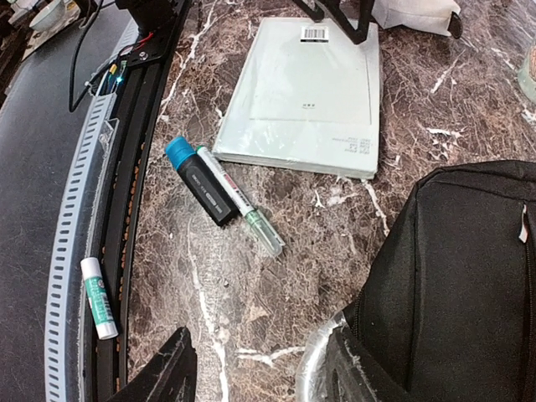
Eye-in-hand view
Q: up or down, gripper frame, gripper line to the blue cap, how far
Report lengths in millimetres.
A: 15 up
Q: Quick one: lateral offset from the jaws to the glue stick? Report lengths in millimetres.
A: 155 to the left
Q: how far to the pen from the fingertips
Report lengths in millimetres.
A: 160
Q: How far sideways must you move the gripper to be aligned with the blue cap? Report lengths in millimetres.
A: 81 to the left
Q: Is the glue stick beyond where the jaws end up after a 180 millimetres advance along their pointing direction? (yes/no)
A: No.
